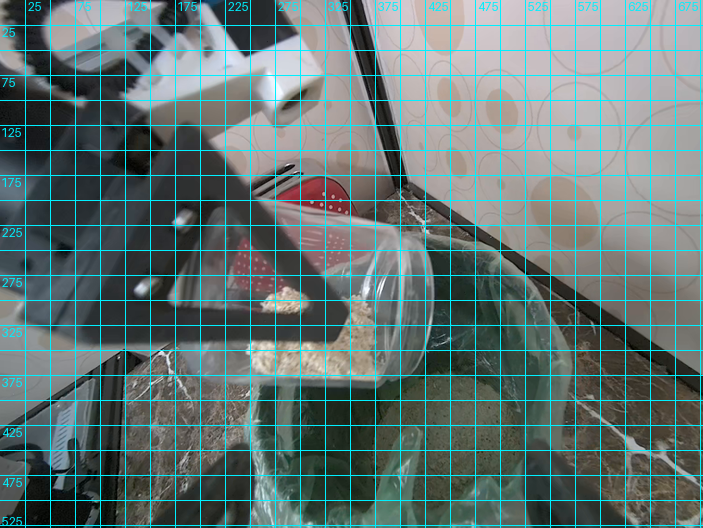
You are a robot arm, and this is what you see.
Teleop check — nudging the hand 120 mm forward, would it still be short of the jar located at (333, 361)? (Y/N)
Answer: N
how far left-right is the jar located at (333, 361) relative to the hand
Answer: 26 mm to the left
